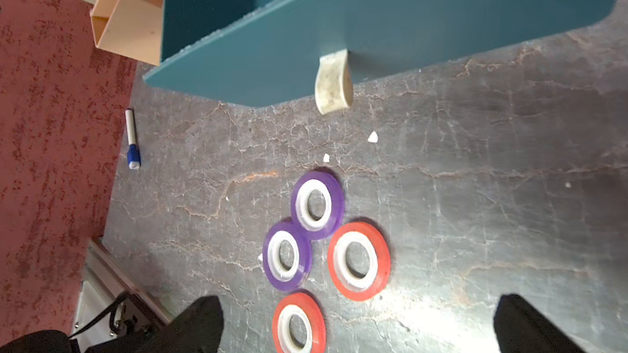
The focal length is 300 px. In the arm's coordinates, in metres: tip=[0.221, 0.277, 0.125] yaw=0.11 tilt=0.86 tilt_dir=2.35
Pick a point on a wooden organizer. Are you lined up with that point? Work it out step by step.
Wooden organizer: pixel (128, 6)
Spot straight below the gripper: (461, 260)
Gap right in the image ≈ -0.333 m
Gap up in the image ≈ 0.236 m
Image right, in the arm's axes = (cos(yaw), sin(yaw)) = (cos(0.11), sin(0.11)) = (0.994, 0.110)
Image up, in the arm's axes = (-sin(yaw), cos(yaw)) = (-0.110, 0.994)
Move = gap right × image right + gap up × image up = -0.333 × (0.994, 0.110) + 0.236 × (-0.110, 0.994) = (-0.357, 0.198) m
Target = tip + move = (0.221, 0.277) + (-0.357, 0.198) = (-0.136, 0.475) m
Length of the move = √((-0.357)² + 0.198²) = 0.408 m
Lined up (within 0.02 m)? 0.408 ≥ 0.02, so no
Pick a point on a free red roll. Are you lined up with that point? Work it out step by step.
Free red roll: pixel (360, 289)
Spot straight below the gripper: (461, 260)
Gap right in the image ≈ -0.071 m
Gap up in the image ≈ -0.025 m
Image right, in the arm's axes = (cos(yaw), sin(yaw)) = (cos(0.11), sin(0.11)) = (0.994, 0.110)
Image up, in the arm's axes = (-sin(yaw), cos(yaw)) = (-0.110, 0.994)
Move = gap right × image right + gap up × image up = -0.071 × (0.994, 0.110) + (-0.025) × (-0.110, 0.994) = (-0.068, -0.033) m
Target = tip + move = (0.221, 0.277) + (-0.068, -0.033) = (0.153, 0.244) m
Length of the move = √((-0.068)² + (-0.033)²) = 0.076 m
Lined up (within 0.02 m)? 0.076 ≥ 0.02, so no
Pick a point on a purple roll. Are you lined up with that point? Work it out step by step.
Purple roll: pixel (316, 180)
Spot straight below the gripper: (461, 260)
Gap right in the image ≈ -0.116 m
Gap up in the image ≈ 0.050 m
Image right, in the arm's axes = (cos(yaw), sin(yaw)) = (cos(0.11), sin(0.11)) = (0.994, 0.110)
Image up, in the arm's axes = (-sin(yaw), cos(yaw)) = (-0.110, 0.994)
Move = gap right × image right + gap up × image up = -0.116 × (0.994, 0.110) + 0.050 × (-0.110, 0.994) = (-0.121, 0.037) m
Target = tip + move = (0.221, 0.277) + (-0.121, 0.037) = (0.100, 0.314) m
Length of the move = √((-0.121)² + 0.037²) = 0.127 m
Lined up (within 0.02 m)? 0.127 ≥ 0.02, so no
